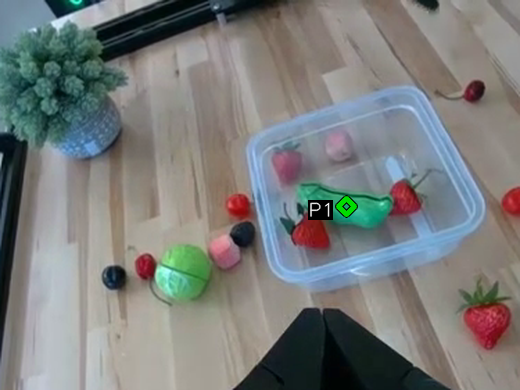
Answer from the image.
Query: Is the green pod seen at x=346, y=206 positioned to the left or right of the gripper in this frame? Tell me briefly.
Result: My answer: right.
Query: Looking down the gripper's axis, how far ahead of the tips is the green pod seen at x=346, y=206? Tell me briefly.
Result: 30.4 centimetres forward.
